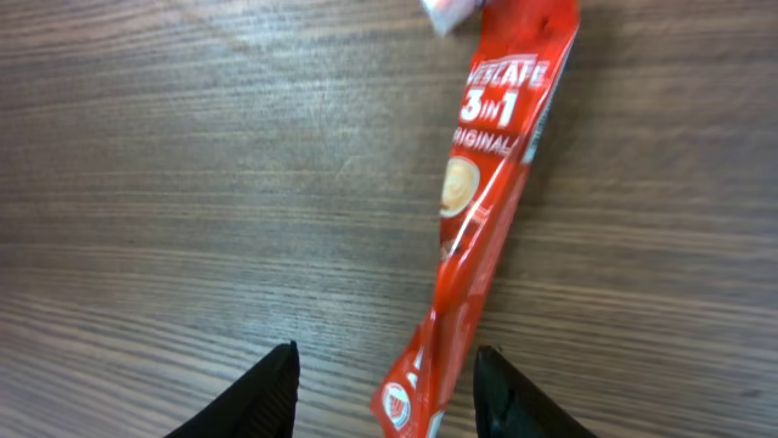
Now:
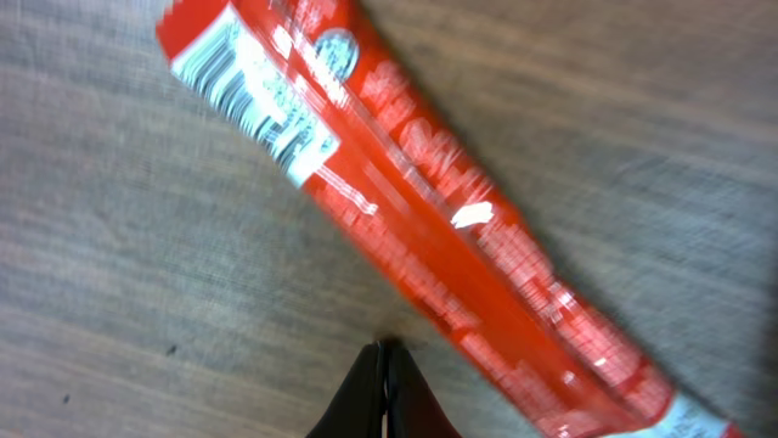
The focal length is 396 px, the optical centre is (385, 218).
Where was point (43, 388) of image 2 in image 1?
[726, 384]
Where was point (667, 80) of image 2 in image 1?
out of view
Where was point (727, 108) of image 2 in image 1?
out of view
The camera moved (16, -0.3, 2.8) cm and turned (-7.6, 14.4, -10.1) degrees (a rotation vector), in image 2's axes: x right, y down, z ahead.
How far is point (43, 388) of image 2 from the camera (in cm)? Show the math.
Match in image 1: (726, 384)
Lens distortion: small
With the camera's turn undone = (726, 384) rotated by (7.6, -14.4, 10.1) degrees = (548, 344)
Parallax in x = 548 - 43 = 505 px
Pixels from centre = 548 - 385 = 163 px
Depth = (focal length · move right - pixels from centre · move ahead) / parallax = (396 · 16 - 163 · 2.8) / 505 = (6336 - 456.4) / 505 = 5879.6 / 505 = 11.6 cm
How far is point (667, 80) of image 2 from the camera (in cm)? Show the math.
Match in image 1: out of view, so can't triangulate
Estimated depth ≈ 7.2 cm
